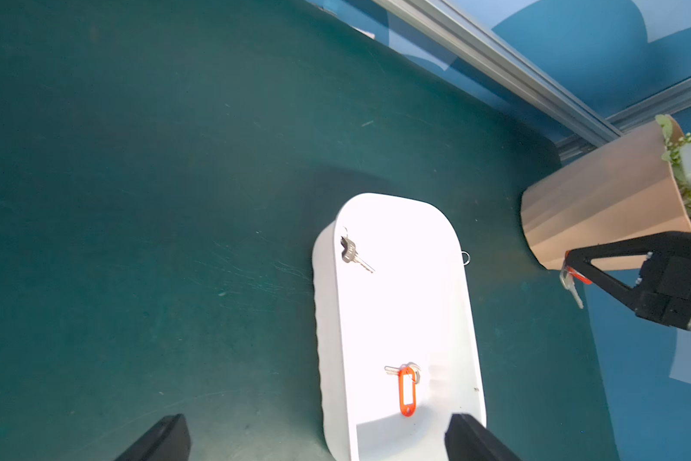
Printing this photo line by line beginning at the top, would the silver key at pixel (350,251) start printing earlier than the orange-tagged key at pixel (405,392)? Yes.
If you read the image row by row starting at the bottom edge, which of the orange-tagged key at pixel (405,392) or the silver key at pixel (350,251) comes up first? The orange-tagged key.
